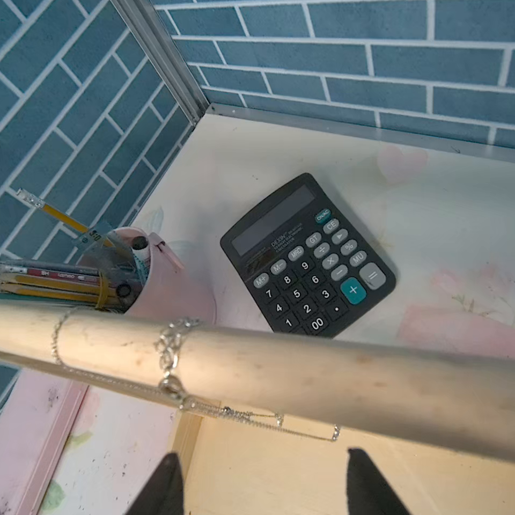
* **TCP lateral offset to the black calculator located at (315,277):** right 6 centimeters
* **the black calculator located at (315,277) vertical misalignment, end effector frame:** down 8 centimeters
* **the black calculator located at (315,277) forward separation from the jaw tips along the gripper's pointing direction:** 24 centimeters
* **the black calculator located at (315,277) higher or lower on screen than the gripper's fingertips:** higher
